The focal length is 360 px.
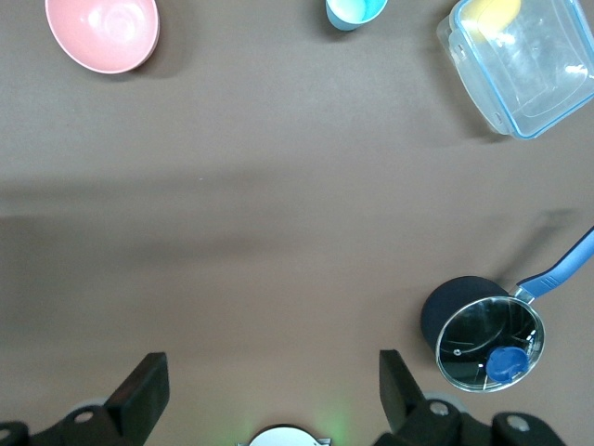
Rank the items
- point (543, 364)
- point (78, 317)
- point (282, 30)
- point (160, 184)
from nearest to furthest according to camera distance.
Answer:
1. point (282, 30)
2. point (160, 184)
3. point (78, 317)
4. point (543, 364)

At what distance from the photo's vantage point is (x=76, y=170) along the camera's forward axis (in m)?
0.542

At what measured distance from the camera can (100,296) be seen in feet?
1.970

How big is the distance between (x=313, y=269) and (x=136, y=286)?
29.5 cm

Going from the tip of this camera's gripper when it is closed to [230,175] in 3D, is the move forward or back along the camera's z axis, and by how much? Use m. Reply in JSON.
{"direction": "forward", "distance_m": 0.386}

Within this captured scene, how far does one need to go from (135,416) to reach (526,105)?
1.832 feet

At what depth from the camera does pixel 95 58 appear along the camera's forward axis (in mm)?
471

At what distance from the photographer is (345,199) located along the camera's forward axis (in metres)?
0.564

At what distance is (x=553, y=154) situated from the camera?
0.552 metres

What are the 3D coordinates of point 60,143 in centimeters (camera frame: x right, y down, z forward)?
(-35.6, -12.1, 53.1)

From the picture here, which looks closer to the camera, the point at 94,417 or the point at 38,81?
the point at 94,417

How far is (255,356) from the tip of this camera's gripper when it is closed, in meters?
0.510

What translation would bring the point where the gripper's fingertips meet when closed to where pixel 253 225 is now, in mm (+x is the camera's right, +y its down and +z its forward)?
(-61, -58, 408)

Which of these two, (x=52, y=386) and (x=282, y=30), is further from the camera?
(x=52, y=386)

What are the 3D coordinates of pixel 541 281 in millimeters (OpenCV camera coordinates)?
(363, 85, 532)

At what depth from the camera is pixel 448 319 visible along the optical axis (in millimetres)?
532

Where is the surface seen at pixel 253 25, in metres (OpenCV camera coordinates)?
(-0.063, -0.275, 0.494)

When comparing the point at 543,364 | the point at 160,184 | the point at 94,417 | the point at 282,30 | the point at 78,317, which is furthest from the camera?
the point at 543,364

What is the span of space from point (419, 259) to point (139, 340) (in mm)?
502

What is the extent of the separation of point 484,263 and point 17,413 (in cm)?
88.1

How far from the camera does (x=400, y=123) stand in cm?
53.5

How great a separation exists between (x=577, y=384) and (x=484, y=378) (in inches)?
9.79

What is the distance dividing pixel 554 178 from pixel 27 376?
960 mm

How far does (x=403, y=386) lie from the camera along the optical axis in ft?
0.387

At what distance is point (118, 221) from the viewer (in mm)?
566

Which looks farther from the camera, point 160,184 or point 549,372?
point 549,372

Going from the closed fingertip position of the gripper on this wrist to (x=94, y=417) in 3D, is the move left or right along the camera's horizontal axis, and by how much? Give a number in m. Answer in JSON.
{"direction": "left", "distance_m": 0.048}
